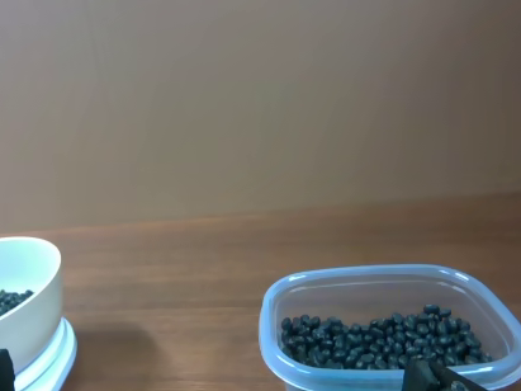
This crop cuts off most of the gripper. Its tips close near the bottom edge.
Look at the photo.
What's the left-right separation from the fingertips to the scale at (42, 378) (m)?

left by 0.141 metres

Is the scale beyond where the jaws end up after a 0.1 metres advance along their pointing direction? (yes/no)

yes

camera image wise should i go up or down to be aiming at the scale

down

